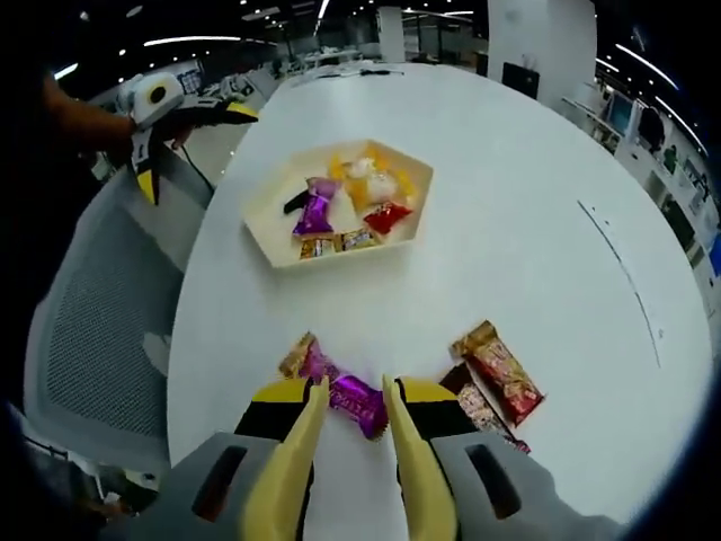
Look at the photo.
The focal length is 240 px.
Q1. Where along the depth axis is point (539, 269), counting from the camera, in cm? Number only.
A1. 19.0

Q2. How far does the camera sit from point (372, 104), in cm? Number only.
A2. 49.6

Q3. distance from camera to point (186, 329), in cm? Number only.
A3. 19.9

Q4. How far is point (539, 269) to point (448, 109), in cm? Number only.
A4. 48.2

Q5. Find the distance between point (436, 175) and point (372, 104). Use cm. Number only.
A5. 37.7

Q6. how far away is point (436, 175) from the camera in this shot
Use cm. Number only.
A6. 28.6

